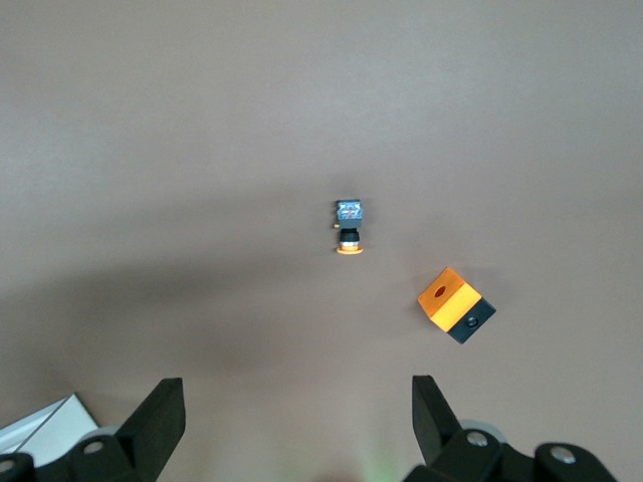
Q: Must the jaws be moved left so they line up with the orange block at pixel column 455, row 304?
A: No.
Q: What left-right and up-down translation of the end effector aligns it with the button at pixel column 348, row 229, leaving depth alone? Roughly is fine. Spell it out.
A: Five centimetres to the right and three centimetres up.
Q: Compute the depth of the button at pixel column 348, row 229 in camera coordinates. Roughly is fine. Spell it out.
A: Fifty-seven centimetres.
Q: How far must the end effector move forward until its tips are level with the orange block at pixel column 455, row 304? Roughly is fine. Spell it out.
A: Thirty-seven centimetres.
